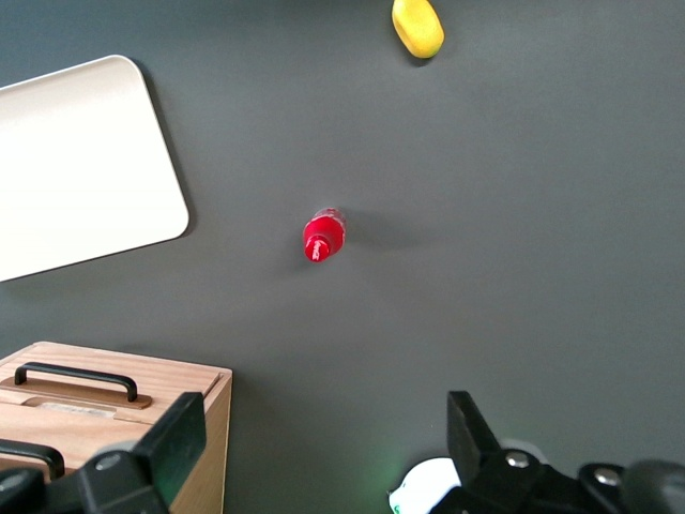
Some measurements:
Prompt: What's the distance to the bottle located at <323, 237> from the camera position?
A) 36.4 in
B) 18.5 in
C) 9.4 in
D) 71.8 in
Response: B)

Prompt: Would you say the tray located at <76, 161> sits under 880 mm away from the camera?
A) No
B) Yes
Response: B)

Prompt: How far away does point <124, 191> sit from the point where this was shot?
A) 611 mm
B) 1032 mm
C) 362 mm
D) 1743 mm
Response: A)

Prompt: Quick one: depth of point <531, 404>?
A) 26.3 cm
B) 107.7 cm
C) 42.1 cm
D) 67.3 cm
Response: D)

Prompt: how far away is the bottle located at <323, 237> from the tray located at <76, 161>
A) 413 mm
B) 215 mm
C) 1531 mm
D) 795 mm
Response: A)

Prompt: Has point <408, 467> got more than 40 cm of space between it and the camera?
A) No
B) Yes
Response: B)

